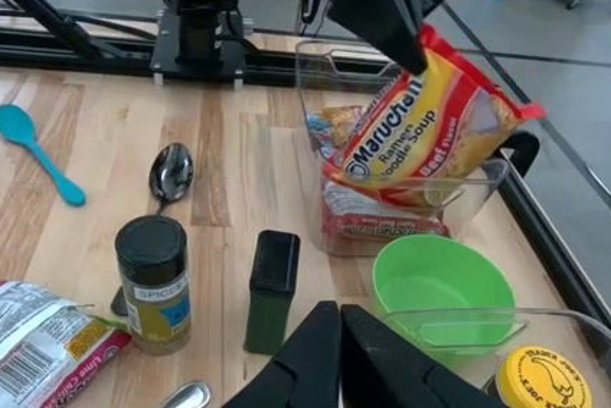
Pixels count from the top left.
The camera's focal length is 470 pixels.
Q: I need the green bowl located at [433, 274] at the spice jar located at [150, 242]. Do I move it left or right in the picture? Format: JSON
A: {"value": "left"}
Q: Is the spice jar located at [150, 242] too wide to grasp if the fingers open to 70 millimetres? Format: JSON
A: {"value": false}
Q: For the spice jar located at [150, 242] to reach the green bowl located at [433, 274], which depth direction relative to the camera is needed: farther or closer? Format: JSON
A: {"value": "farther"}
